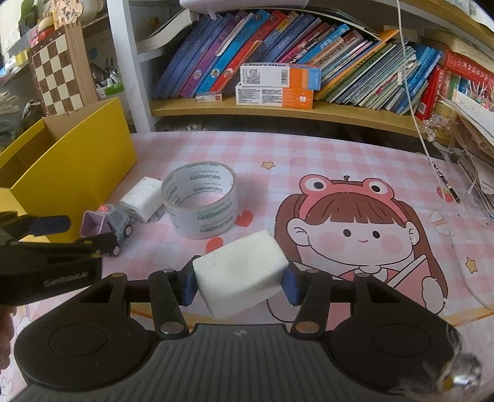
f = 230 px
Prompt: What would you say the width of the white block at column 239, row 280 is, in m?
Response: About 0.047 m

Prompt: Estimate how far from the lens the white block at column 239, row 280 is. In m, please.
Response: About 0.106 m

